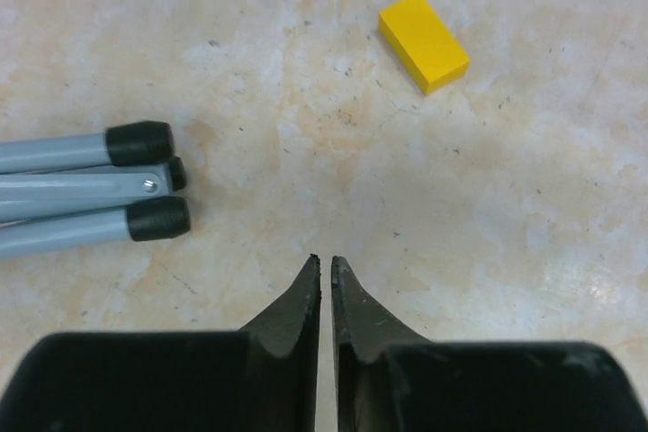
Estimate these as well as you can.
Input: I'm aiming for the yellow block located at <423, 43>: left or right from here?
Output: My answer: right.
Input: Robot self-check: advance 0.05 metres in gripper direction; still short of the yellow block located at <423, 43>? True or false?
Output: True.
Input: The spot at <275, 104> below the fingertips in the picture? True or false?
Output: False.
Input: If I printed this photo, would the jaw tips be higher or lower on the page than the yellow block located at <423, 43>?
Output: In the photo, the jaw tips appear lower than the yellow block located at <423, 43>.
